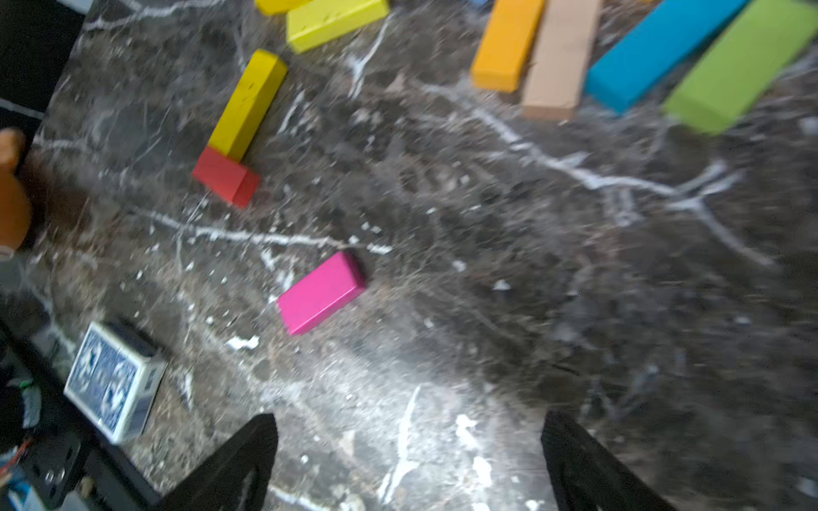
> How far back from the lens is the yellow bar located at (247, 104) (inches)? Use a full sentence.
In camera coordinates, the yellow bar located at (247, 104) has a depth of 10 inches.
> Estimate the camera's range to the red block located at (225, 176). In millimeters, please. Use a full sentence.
Along the camera's viewing axis, the red block located at (225, 176) is 244 millimeters out.
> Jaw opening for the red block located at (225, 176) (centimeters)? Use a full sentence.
Width-wise, the red block located at (225, 176) comes in at 3 centimeters.
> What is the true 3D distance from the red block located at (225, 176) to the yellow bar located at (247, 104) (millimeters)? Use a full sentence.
From the red block located at (225, 176) to the yellow bar located at (247, 104) it is 62 millimeters.
